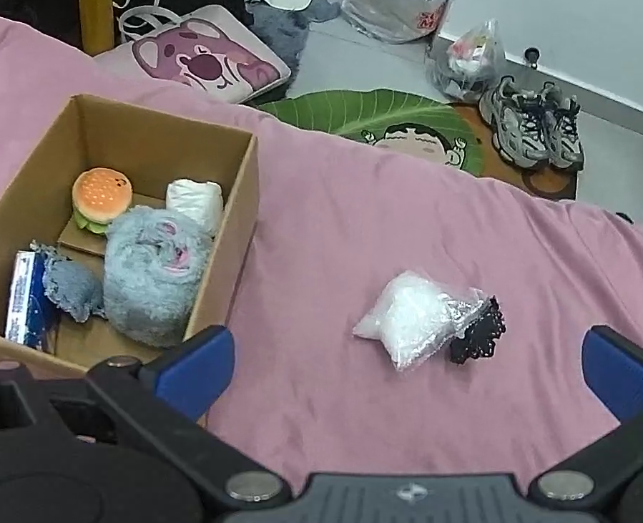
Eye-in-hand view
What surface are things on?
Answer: A pink cloth, probably a bedsheet
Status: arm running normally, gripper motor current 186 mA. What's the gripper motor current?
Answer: The gripper motor current is 186 mA.
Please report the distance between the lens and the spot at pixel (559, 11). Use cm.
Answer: 113.1 centimeters.
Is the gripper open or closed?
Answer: The gripper is open.
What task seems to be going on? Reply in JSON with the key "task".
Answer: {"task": "putting items into a cardboard box"}
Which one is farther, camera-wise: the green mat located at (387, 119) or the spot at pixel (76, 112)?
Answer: The green mat located at (387, 119).
